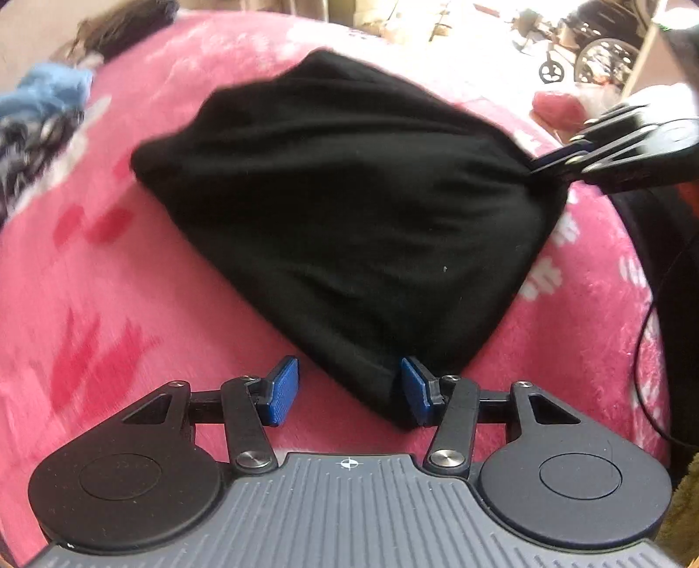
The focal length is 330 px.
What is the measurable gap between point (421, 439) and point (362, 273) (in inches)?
3.60

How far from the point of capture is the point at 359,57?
0.29 meters

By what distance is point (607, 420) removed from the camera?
5.75 inches

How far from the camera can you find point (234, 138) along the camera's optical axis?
0.611ft

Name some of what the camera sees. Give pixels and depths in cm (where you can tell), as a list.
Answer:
- wheelchair [603, 57]
- folded black garment [350, 210]: 17.5 cm
- pink blanket [109, 284]: 18.3 cm

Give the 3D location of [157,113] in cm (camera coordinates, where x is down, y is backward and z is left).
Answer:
(-18.3, -26.2, 20.6)

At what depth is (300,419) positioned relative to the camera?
0.519ft

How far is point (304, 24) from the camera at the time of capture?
0.35m

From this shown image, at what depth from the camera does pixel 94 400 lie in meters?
0.15

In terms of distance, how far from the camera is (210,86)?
0.28 meters

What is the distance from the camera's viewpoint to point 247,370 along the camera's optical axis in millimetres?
169

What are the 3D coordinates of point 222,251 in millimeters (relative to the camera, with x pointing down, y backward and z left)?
(-21, -179, 76)

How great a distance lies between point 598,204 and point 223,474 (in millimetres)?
315

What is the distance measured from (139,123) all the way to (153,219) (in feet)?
0.51

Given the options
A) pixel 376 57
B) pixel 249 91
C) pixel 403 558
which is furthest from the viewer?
pixel 376 57

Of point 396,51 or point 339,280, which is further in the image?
point 396,51

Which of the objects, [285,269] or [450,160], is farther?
[450,160]

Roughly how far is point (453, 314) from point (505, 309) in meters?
0.04
